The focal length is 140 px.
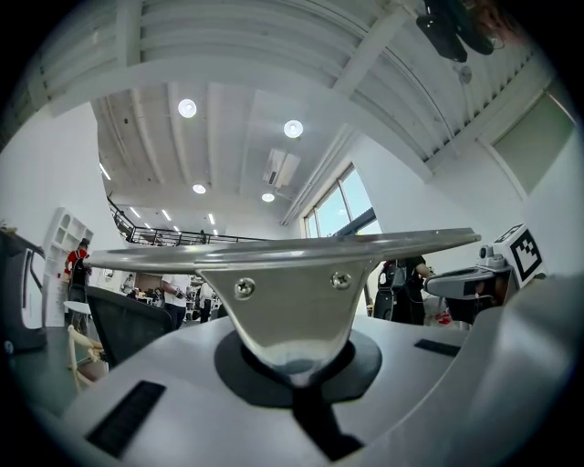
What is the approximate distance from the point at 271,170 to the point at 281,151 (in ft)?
2.199

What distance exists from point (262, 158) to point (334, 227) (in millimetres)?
3533

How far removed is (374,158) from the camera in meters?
2.635

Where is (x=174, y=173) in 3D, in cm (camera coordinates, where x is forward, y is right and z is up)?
(437.8, -478.2, 254.5)

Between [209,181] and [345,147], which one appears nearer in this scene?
[345,147]

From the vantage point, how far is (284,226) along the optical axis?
6824mm

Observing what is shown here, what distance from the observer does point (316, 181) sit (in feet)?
14.728

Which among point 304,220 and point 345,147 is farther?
point 304,220

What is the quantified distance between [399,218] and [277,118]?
4153 millimetres

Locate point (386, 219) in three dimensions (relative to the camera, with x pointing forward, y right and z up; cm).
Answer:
(238.6, 186.1, 32.0)

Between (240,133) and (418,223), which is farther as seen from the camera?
(240,133)

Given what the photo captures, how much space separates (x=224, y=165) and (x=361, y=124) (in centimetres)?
524.7

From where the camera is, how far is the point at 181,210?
480.8 centimetres

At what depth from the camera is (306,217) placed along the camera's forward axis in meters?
5.923

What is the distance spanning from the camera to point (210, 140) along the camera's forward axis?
376.7 cm

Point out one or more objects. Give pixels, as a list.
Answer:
- squeegee (292, 275)

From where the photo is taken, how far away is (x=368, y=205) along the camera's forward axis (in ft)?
10.460

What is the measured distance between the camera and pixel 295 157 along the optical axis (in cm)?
416.0
